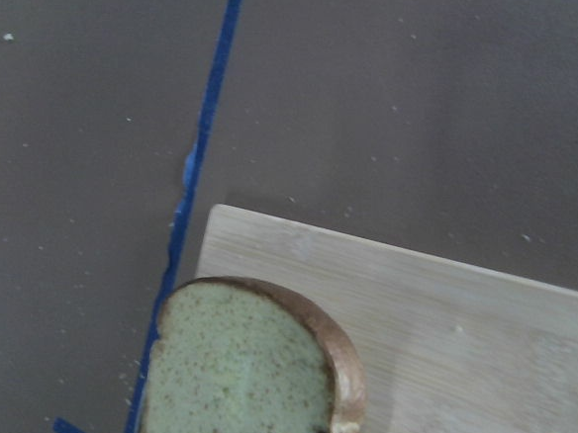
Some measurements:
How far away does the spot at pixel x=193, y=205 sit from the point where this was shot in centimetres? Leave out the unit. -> 26.4
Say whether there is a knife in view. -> No, there isn't.
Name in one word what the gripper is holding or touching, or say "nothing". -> Nothing
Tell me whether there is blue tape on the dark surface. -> Yes, a strip of blue tape runs along the dark surface.
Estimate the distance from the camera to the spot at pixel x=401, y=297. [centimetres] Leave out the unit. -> 19.8
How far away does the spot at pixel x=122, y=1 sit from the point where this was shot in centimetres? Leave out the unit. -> 30.0
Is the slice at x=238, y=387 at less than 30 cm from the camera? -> yep
